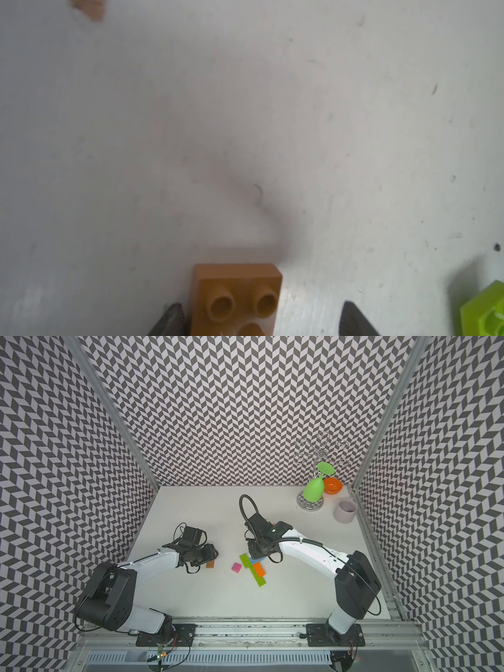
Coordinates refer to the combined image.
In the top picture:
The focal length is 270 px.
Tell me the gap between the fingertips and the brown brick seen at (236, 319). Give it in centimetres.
0.6 cm
